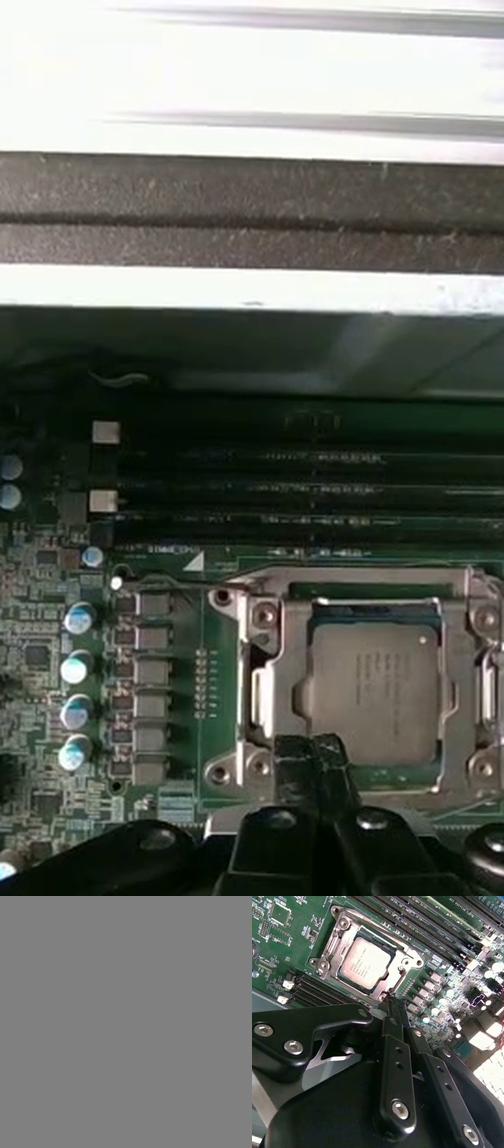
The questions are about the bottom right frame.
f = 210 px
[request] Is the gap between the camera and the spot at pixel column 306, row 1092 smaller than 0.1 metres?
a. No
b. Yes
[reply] b
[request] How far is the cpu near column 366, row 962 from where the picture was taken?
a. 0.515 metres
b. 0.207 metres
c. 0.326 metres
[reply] b
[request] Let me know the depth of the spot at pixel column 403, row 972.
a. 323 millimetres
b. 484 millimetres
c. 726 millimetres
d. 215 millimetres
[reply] d
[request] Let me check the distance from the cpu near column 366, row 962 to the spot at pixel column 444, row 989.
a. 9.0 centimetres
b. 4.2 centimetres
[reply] a
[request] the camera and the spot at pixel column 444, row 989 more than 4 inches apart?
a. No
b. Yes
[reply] b
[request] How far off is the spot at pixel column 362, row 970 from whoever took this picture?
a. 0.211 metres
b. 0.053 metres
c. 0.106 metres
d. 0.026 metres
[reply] a
